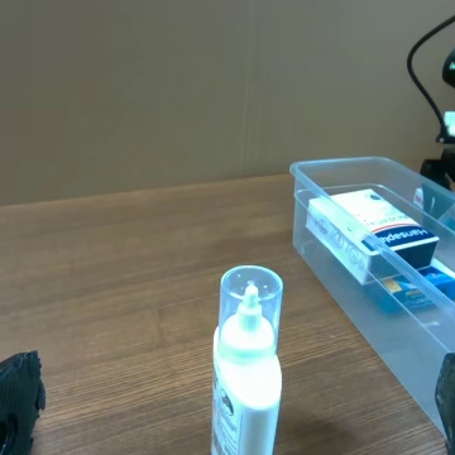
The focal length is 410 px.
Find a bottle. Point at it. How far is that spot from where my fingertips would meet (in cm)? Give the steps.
Where the fingertips would meet: pixel (238, 373), depth: about 9.5 cm
Bottle: pixel (245, 335), depth: about 18.6 cm
Ahead = object depth - fingertip depth = 18.6 - 9.5 = 9.1 cm
Right of the fingertips: about 0.2 cm
Down from the fingertips: about 1.5 cm
Distance = sqrt(ahead^2 + right^2 + down^2) = sqrt(9.1^2 + 0.2^2 + 1.5^2) = 9.2 cm
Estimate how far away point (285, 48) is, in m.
0.59
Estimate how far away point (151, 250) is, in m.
0.47
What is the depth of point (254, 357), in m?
0.19
